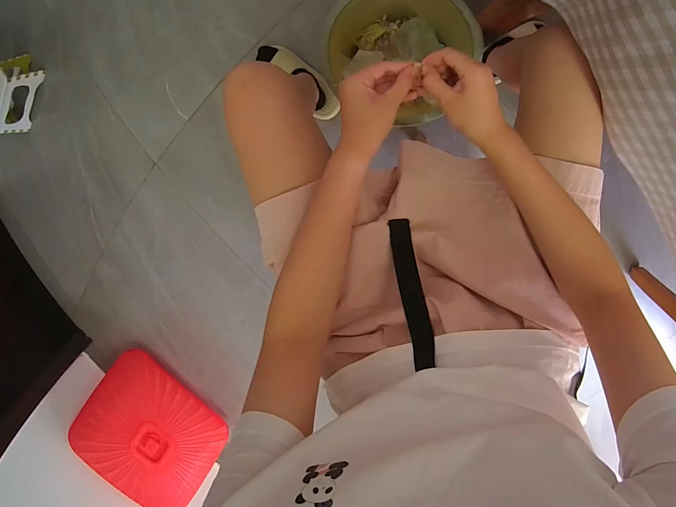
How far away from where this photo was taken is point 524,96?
379 mm

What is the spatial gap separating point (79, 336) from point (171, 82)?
1.11 metres

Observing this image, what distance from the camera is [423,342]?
36.9 centimetres

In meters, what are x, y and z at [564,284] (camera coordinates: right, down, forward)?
(0.226, 0.033, 0.322)

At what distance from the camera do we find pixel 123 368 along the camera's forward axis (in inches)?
43.72

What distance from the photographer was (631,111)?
25.4cm

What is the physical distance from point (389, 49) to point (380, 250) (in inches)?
19.86

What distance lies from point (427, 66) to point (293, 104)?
162 mm

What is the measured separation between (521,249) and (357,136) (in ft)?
0.68

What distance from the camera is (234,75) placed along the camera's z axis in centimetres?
38.7

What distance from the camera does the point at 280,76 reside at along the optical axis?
435 millimetres

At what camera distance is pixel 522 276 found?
0.36 metres

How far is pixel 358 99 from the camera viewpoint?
349mm

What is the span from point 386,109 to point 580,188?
225mm

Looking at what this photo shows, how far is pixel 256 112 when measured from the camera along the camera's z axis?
37.8 cm

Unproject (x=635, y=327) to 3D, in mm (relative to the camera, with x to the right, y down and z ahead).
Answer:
(264, 70, 251)

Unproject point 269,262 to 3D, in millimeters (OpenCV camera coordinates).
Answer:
(-84, 11, 453)
